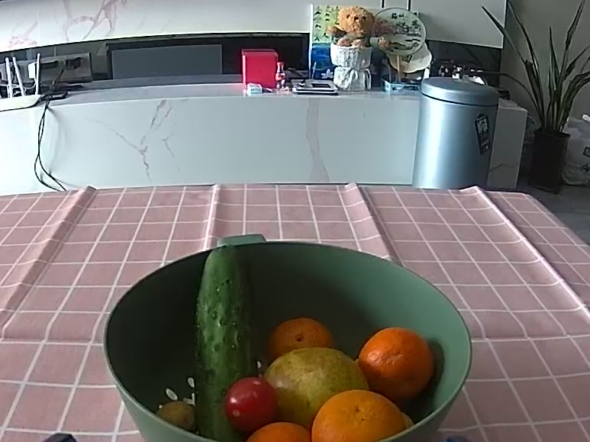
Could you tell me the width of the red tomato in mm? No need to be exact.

27

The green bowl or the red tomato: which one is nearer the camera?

red tomato

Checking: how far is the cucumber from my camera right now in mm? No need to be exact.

333

